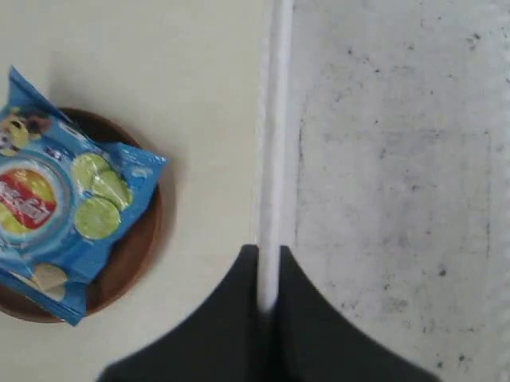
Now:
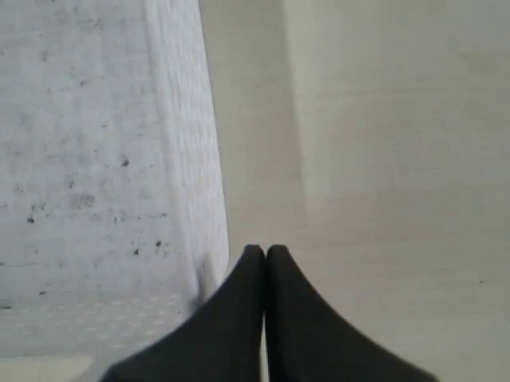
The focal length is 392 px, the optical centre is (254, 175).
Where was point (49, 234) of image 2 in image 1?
out of view
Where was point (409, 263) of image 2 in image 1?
out of view
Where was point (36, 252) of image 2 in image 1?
out of view
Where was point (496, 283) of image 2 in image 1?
out of view
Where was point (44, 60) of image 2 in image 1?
out of view
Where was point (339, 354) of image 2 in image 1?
on the gripper
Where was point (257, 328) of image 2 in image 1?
on the gripper
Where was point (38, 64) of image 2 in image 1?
out of view
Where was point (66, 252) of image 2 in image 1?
out of view
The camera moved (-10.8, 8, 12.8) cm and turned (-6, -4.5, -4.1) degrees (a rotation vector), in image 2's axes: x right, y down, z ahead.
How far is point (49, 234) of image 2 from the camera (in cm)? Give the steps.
Same point in image 1: out of view, so can't triangulate
Depth by eye ~ 18.6 cm
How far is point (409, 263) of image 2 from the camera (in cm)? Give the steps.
Same point in image 1: out of view, so can't triangulate
Depth by eye ~ 17.3 cm
